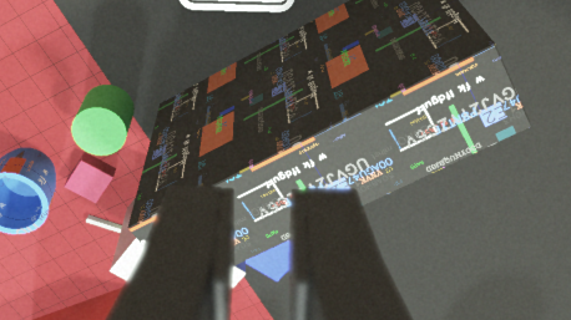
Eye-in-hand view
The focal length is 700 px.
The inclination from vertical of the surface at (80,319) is 0°.
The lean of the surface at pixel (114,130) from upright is 90°.
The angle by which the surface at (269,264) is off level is 0°.
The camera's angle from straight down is 31°.
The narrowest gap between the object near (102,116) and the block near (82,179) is 0.02 meters.
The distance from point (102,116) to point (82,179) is 0.07 meters.
